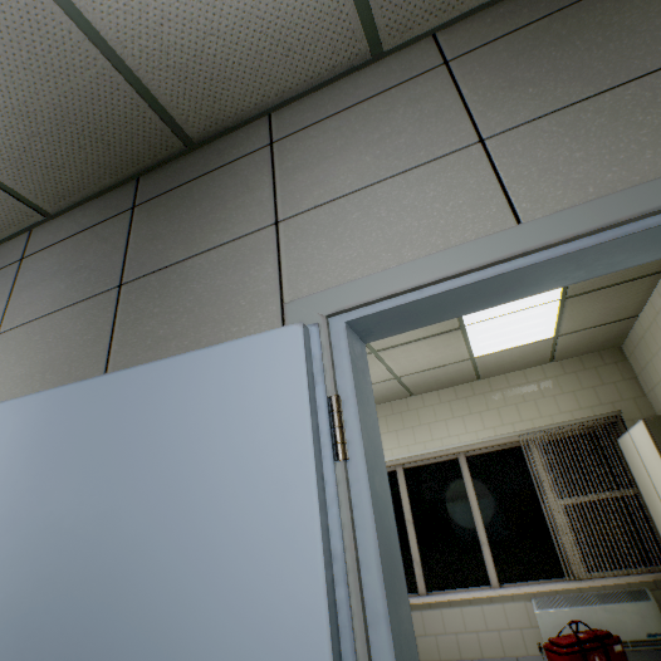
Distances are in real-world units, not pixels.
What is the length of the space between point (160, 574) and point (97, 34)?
1926 mm

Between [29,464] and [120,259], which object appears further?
[120,259]

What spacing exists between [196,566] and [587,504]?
5.21m

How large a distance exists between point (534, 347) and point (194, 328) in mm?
4640

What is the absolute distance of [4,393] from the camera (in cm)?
188

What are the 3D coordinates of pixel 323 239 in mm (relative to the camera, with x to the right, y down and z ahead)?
(-23, -340, 1477)

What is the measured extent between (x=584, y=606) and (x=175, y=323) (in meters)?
5.36

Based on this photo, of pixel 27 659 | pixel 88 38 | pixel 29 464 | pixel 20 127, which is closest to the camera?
pixel 27 659

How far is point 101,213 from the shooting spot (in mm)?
2195

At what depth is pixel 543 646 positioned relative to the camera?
4123 millimetres

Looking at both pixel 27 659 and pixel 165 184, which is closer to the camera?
pixel 27 659

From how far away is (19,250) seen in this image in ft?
7.84

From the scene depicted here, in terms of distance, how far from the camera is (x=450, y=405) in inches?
234

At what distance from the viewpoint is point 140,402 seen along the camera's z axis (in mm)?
1311

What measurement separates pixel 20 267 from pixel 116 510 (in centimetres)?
182

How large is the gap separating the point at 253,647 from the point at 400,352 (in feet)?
12.8

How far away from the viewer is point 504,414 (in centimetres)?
560

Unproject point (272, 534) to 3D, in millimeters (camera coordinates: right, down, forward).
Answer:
(-142, 500, 1010)

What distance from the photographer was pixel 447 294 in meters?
1.22

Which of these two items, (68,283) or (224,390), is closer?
(224,390)

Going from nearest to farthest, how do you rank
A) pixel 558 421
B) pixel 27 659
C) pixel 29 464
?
pixel 27 659, pixel 29 464, pixel 558 421

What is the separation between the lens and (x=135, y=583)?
107 centimetres

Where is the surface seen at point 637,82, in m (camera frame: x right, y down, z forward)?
(0.97, -0.78, 1.21)
